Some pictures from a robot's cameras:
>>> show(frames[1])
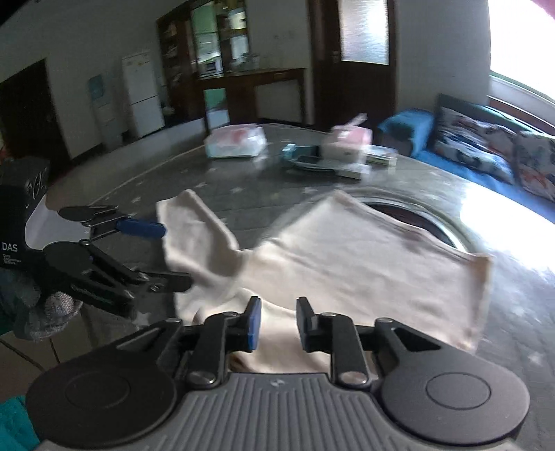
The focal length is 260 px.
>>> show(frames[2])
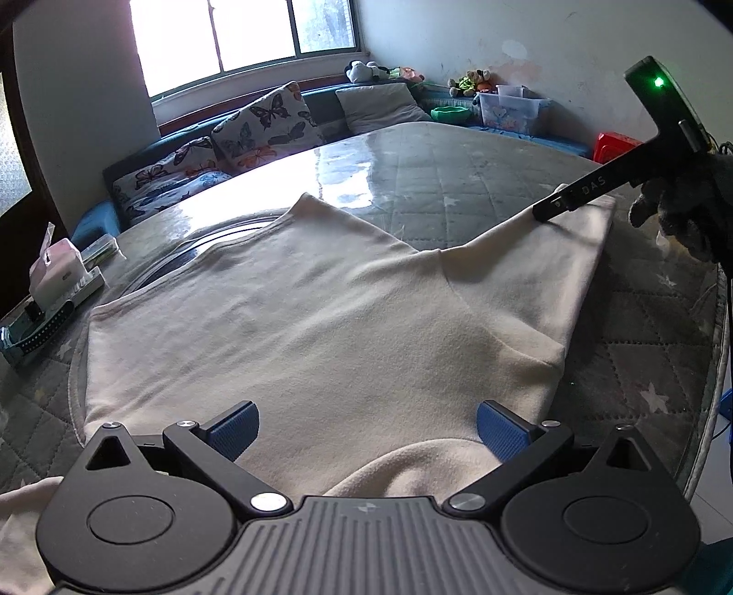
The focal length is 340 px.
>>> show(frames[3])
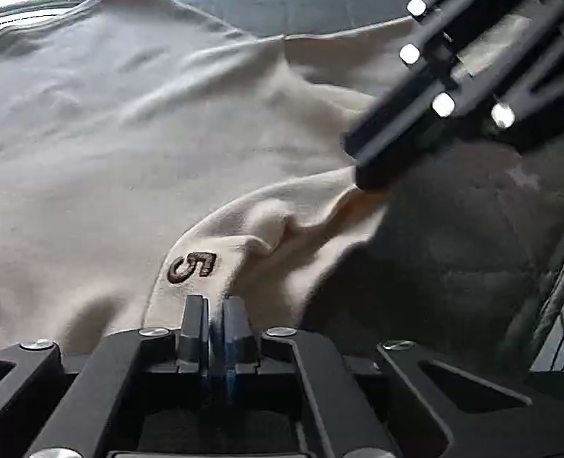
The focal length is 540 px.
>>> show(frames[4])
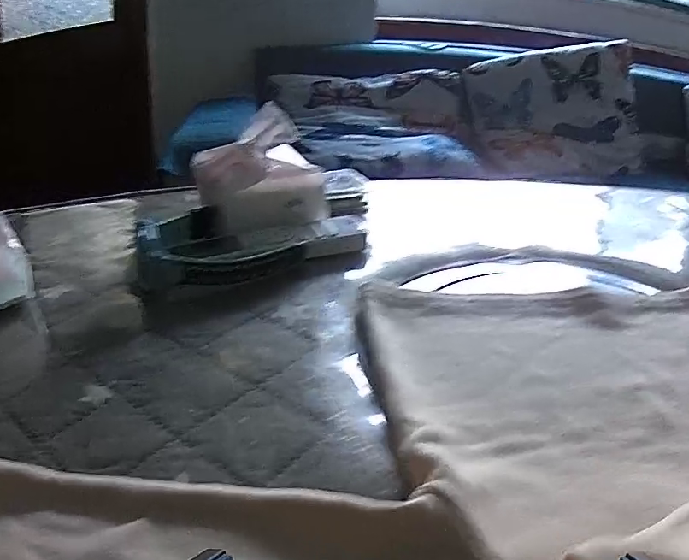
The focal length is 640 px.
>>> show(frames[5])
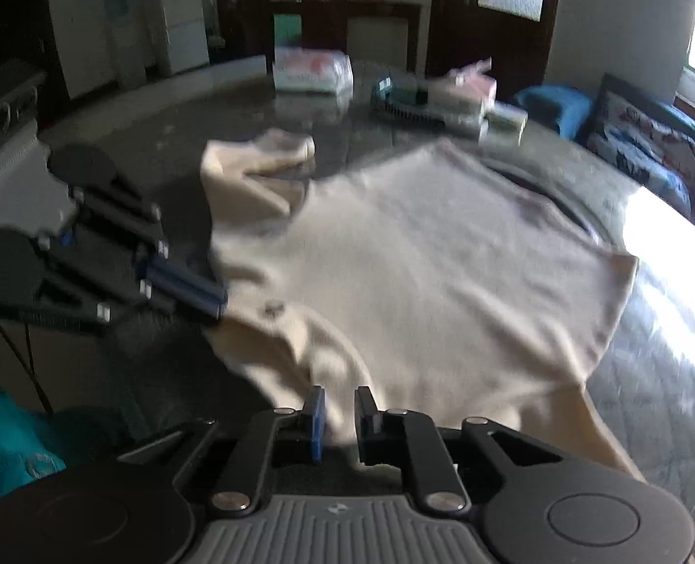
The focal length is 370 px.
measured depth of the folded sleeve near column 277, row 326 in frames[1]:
22.9 centimeters
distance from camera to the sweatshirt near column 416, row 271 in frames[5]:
27.8 centimeters
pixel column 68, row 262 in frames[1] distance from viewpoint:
14.1 centimeters
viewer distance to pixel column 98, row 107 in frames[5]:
285.0 centimeters
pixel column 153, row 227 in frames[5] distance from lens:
19.2 centimeters
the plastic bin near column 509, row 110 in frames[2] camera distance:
169.4 centimeters
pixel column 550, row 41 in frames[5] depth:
153.4 centimeters
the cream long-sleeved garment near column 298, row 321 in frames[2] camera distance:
23.1 centimeters
